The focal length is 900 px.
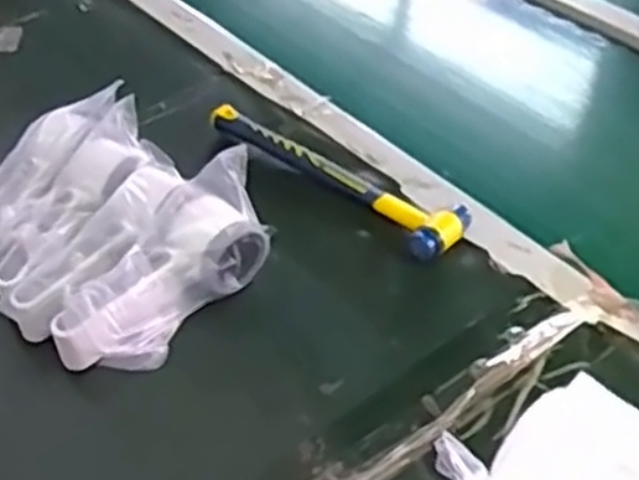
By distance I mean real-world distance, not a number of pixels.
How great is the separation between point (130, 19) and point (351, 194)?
37.5 cm

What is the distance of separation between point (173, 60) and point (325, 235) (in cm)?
29.4

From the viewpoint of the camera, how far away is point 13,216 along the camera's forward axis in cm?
63.7

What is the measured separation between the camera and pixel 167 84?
86.5cm

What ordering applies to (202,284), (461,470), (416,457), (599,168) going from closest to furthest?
1. (461,470)
2. (416,457)
3. (202,284)
4. (599,168)

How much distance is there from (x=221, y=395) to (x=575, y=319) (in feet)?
0.824

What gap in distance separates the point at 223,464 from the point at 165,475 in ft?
0.123

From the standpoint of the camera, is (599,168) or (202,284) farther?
(599,168)

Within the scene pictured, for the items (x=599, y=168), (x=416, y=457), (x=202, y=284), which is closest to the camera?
(x=416, y=457)

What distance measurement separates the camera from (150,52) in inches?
35.67

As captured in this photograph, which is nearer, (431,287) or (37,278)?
(37,278)

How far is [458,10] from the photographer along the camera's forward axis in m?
2.375

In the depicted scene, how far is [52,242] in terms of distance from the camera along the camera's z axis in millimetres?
624

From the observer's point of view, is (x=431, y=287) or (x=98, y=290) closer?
(x=98, y=290)

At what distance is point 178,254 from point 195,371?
0.270 feet

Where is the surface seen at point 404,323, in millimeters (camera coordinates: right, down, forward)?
(60, 60, 650)

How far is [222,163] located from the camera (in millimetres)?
638

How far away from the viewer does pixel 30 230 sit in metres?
0.635

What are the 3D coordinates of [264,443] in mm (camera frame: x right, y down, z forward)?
(-36, 130, 570)

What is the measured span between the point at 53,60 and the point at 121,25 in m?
0.088

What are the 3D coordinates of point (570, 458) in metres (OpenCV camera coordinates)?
(0.135, 0.119, 0.502)

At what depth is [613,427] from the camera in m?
0.510

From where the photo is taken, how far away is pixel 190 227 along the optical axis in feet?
2.070
